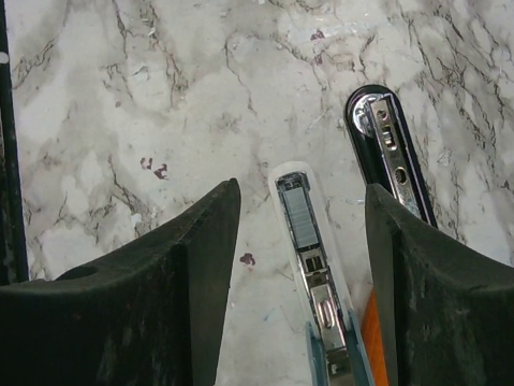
1. Is the orange handle inside 67 millimeters of the manipulator's finger tips? Return a boolean.
false
